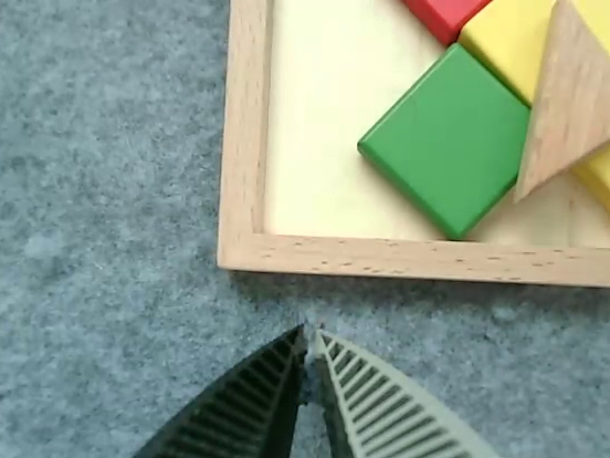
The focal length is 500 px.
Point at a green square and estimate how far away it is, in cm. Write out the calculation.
Location: (449, 138)
Endpoints: (404, 195), (508, 86)
Size in the image = √((508 − 404)² + (195 − 86)²) = 151 px
True size ≈ 3.5 cm
Depth = focal length × true size / size in the image = 500 × 3.5 / 151 = 11.6 cm
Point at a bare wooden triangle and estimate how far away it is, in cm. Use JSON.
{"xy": [578, 100], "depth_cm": 10.9}
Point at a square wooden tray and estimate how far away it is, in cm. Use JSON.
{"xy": [428, 261], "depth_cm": 12.2}
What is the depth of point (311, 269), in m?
0.124
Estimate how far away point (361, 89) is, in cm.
13.1
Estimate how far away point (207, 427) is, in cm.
9.3
